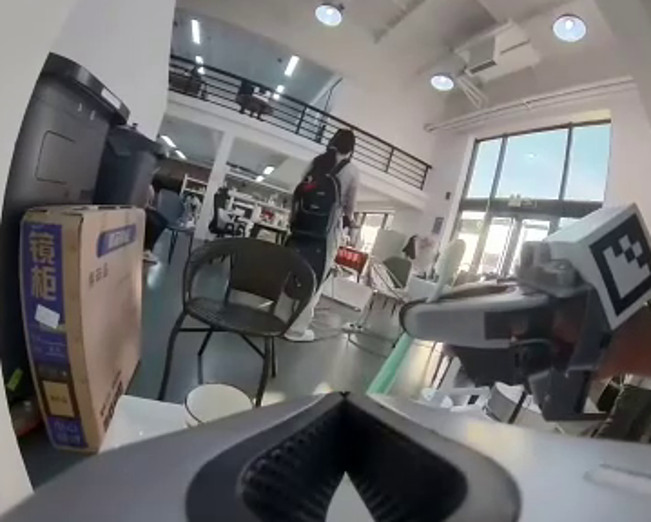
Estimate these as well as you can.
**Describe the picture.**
A wrist or gripper camera looks across a bright, high-ceilinged workspace with a dark chair, a cardboard box, a person wearing a backpack, a railed upper level and large windows.

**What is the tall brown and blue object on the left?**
A cardboard box.

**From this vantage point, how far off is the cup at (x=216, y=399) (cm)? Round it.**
29

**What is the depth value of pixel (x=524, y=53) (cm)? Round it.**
367

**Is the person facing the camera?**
No, the person has their back to the camera.

